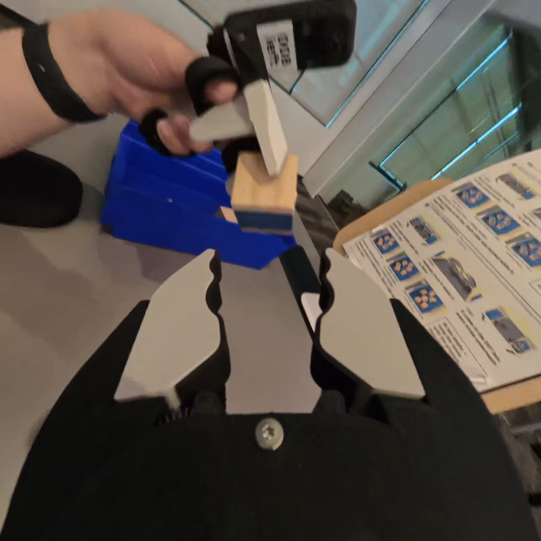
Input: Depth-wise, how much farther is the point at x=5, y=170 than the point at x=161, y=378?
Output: 22.5 centimeters
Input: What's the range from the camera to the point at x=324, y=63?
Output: 21.3 centimeters
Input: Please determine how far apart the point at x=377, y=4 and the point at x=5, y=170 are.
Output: 343.0 centimeters
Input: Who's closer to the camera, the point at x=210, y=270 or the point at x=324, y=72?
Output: the point at x=210, y=270
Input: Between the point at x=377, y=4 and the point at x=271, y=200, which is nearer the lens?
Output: the point at x=271, y=200
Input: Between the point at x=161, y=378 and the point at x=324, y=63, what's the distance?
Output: 27.2 centimeters
